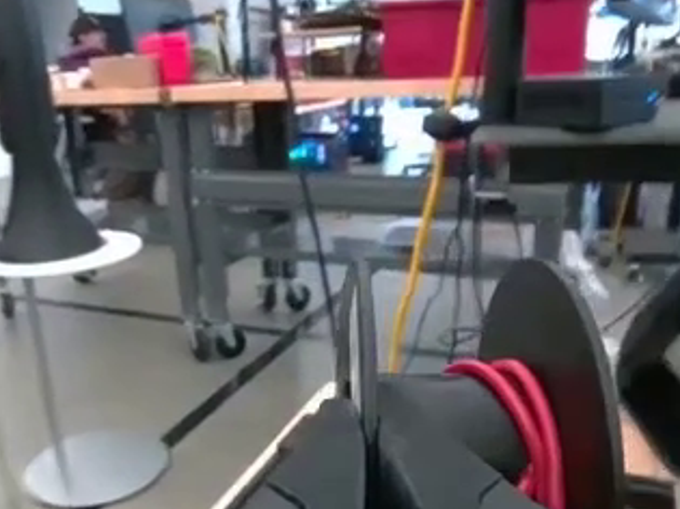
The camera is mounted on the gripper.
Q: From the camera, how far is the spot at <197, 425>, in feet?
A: 6.9 ft
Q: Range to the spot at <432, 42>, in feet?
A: 6.1 ft
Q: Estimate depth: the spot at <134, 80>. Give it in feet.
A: 7.9 ft
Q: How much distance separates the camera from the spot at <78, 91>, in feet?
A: 8.1 ft
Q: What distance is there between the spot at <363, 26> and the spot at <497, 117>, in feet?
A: 4.4 ft
